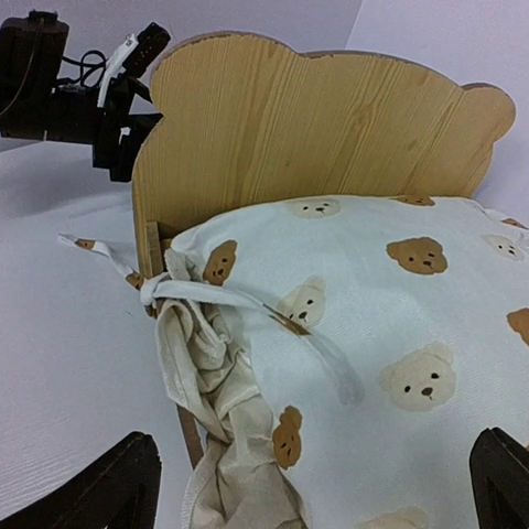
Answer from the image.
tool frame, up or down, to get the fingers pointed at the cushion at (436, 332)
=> down
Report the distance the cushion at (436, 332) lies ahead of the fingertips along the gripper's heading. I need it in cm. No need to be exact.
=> 9 cm
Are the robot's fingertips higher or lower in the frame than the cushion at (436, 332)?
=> lower
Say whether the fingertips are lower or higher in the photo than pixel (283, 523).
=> higher
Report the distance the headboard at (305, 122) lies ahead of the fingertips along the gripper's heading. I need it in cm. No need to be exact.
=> 24 cm
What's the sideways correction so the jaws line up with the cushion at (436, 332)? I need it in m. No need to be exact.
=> 0.06 m to the right
